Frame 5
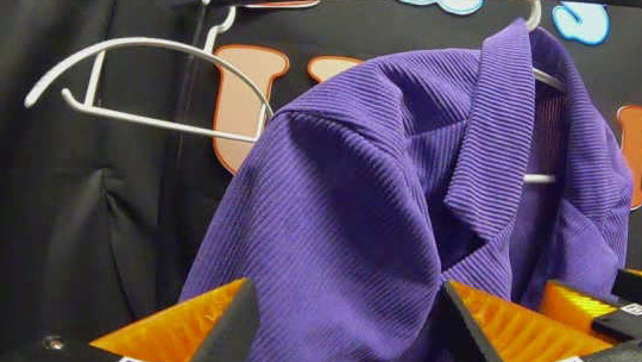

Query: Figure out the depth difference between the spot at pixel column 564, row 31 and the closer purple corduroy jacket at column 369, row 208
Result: By about 0.499 m.
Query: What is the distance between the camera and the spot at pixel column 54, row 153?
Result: I'd say 0.607 m.
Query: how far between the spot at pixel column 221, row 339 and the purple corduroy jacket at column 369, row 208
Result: About 0.110 m, straight-line.
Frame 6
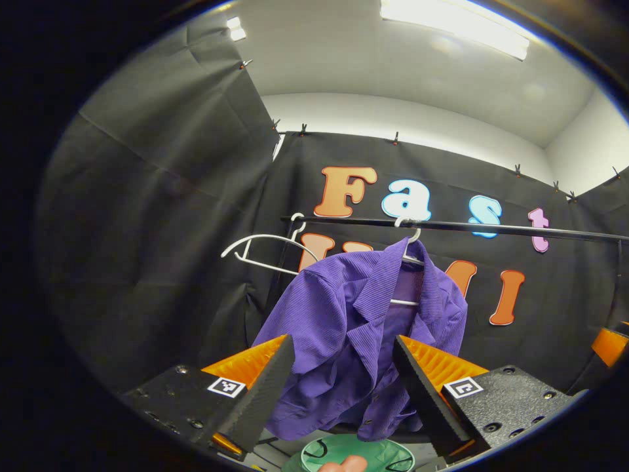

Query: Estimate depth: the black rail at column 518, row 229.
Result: The depth is 0.258 m.
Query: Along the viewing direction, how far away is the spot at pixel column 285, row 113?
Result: I'd estimate 2.070 m.
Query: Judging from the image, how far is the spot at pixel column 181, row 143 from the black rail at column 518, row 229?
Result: About 0.916 m.
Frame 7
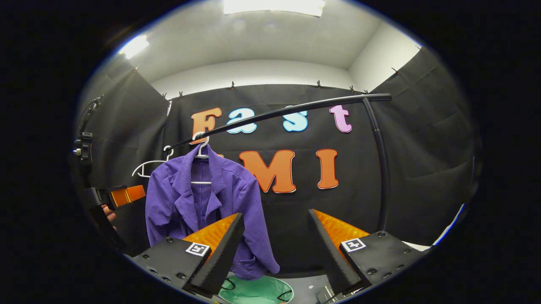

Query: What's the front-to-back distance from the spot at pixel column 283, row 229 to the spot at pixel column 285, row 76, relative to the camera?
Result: Around 1.083 m deeper.
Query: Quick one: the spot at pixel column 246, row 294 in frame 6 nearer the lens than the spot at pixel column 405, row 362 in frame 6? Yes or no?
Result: No.
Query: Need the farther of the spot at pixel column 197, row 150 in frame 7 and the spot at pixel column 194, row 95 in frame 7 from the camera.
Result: The spot at pixel column 194, row 95 in frame 7, by depth.
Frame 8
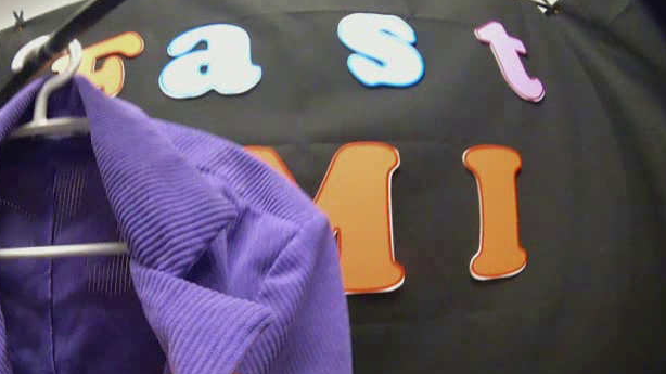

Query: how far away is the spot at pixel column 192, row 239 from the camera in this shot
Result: 0.153 m from the camera.
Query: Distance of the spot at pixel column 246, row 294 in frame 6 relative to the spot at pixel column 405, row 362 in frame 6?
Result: Somewhere around 0.926 m.
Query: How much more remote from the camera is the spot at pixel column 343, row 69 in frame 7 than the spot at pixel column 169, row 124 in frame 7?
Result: 1.058 m farther.
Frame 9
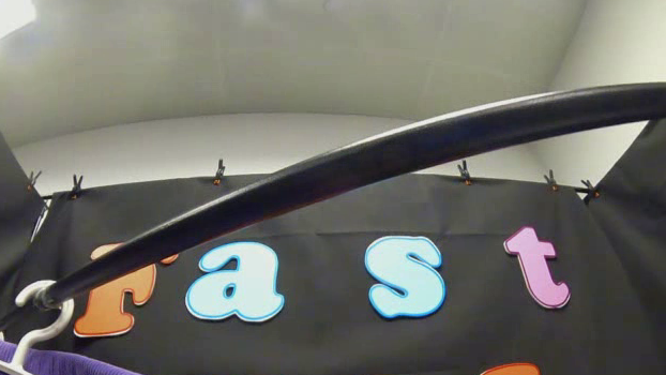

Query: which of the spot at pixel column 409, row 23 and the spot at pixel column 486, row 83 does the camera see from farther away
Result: The spot at pixel column 486, row 83, by depth.
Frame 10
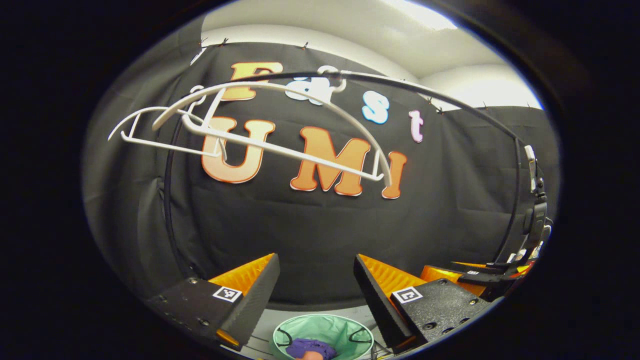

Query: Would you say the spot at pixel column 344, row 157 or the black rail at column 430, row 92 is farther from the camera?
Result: Probably the spot at pixel column 344, row 157.
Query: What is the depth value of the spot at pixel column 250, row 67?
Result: It's about 0.537 m away.
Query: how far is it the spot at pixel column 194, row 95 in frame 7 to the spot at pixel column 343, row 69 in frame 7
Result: Approximately 2.885 m.
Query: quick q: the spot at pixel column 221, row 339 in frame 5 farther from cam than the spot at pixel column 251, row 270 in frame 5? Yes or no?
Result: No.
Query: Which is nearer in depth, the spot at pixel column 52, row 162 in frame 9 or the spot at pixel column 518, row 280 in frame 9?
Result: The spot at pixel column 518, row 280 in frame 9, by the look of it.
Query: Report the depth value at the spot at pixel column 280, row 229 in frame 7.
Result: Maybe 0.834 m.
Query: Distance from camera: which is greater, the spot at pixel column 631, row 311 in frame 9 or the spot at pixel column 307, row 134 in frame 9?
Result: I'd go with the spot at pixel column 307, row 134 in frame 9.
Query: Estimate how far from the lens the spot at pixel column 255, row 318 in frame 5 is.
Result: About 0.161 m from the camera.
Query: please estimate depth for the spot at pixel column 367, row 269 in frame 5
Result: It's 0.206 m away.
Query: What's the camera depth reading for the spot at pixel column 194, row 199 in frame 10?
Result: Roughly 0.552 m.
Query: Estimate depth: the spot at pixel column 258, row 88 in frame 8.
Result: 0.748 m, roughly.
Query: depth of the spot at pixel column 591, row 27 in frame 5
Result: I'd say 0.694 m.
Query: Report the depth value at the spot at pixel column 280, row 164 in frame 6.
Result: 1.134 m from the camera.
